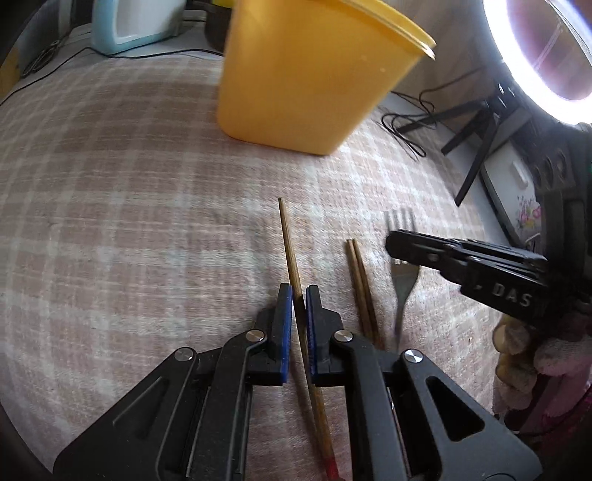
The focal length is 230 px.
Taking the spot at pixel (x=131, y=344) as the reference, how far behind it is the spot at pixel (x=359, y=240) in depth? Round it.
Approx. 0.09 metres

How far is the spot at pixel (x=372, y=259) from where the picture was taken? Round it.
Approx. 0.17 metres

what depth is the spot at pixel (x=454, y=271) at
Round it.
Approx. 0.09 metres

Given the spot at pixel (x=188, y=159) and the spot at pixel (x=321, y=391), return the one farther from the camera.
The spot at pixel (x=188, y=159)

how far away is the spot at pixel (x=316, y=328) from the camera in this shot
Round it.
Approx. 0.08 metres

